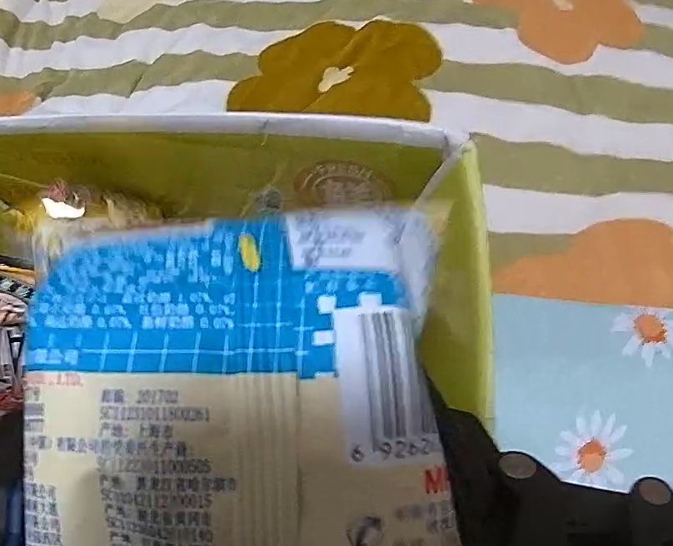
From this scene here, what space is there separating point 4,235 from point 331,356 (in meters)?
0.298

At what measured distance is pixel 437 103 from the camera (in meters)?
0.600

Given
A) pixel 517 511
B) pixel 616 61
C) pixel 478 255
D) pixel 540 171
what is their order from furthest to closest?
pixel 616 61, pixel 540 171, pixel 478 255, pixel 517 511

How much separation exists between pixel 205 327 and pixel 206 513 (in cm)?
3.3

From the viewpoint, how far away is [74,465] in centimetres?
7.5

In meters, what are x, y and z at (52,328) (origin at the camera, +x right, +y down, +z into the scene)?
(-0.051, 0.011, 0.082)

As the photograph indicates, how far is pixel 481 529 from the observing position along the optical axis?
0.256 ft

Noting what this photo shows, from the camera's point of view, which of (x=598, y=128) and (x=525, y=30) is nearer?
(x=598, y=128)

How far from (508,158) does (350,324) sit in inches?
20.76

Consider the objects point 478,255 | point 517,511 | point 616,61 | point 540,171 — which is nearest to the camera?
point 517,511

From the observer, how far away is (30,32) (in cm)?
73.4

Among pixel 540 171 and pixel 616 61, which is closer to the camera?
pixel 540 171

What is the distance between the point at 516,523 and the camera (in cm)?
7.1

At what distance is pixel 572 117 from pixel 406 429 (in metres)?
0.616

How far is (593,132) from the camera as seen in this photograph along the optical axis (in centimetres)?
57.1

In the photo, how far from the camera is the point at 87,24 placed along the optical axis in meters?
0.720

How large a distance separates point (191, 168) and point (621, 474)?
29.4cm

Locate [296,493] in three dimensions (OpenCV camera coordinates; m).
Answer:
(-0.006, 0.037, 0.081)

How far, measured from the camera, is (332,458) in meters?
0.083

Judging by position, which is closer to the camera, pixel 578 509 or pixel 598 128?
pixel 578 509

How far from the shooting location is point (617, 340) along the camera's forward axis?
294mm

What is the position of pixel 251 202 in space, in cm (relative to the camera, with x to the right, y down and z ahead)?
(-4.2, -3.5, 24.9)
